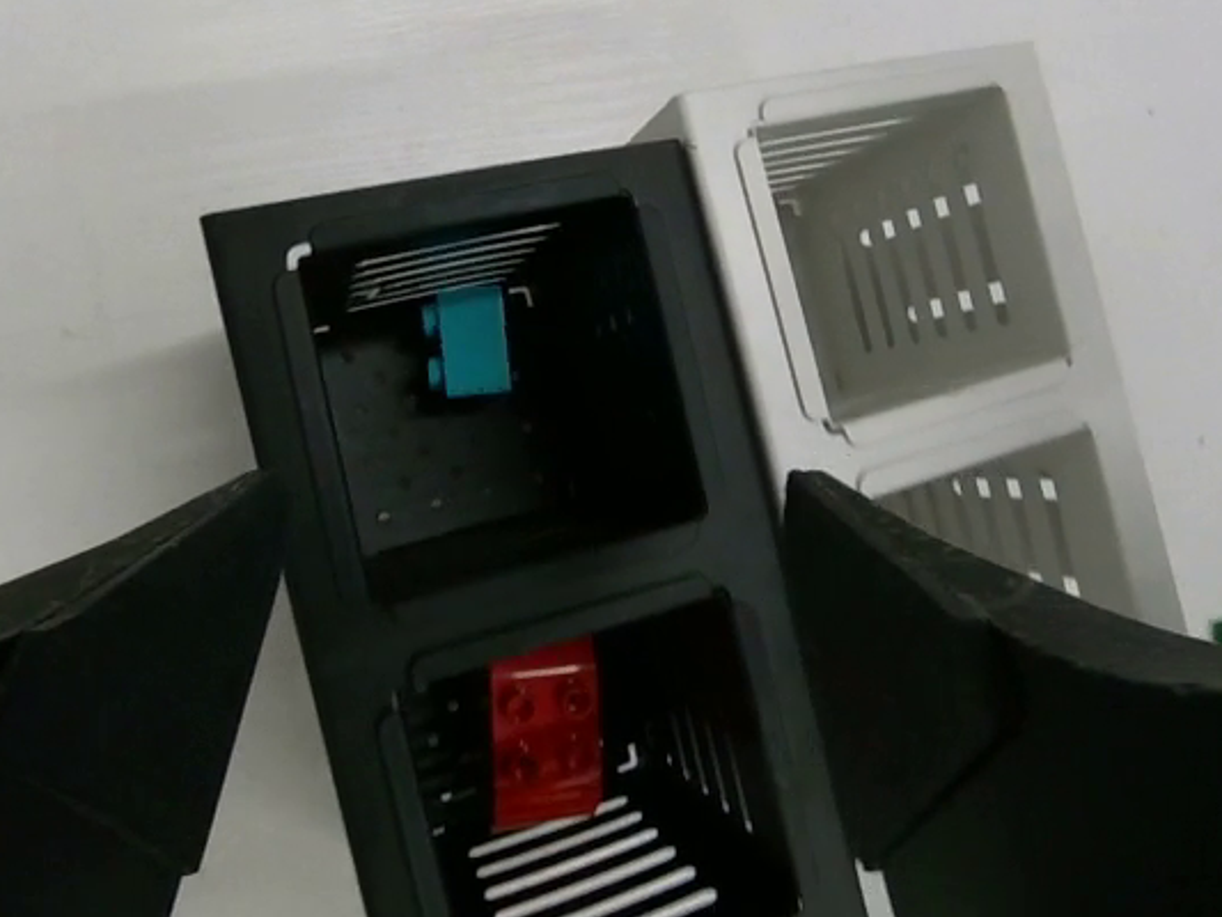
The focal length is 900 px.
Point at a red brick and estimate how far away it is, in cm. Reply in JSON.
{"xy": [546, 732], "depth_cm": 25.4}
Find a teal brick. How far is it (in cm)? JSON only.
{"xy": [468, 342], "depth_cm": 26.4}
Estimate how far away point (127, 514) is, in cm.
29.0
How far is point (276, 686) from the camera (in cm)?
29.7
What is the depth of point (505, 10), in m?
0.337
